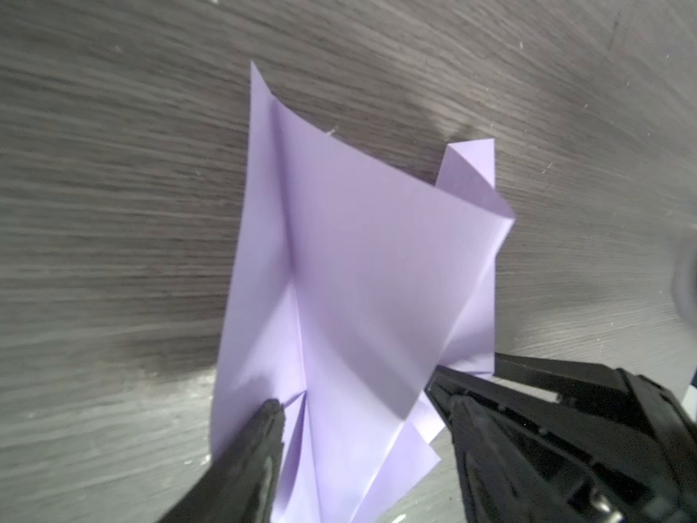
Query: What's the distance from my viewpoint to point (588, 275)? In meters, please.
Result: The camera is 0.213 meters from point (588, 275).
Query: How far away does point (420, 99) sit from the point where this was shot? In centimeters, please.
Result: Approximately 11.5 centimeters.
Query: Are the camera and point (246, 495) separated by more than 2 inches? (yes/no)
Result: Yes.
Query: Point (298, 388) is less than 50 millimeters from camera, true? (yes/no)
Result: No.
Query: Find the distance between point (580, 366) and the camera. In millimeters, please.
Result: Roughly 133 millimeters from the viewpoint.
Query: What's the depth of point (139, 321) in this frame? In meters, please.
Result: Point (139, 321) sits about 0.096 meters away.
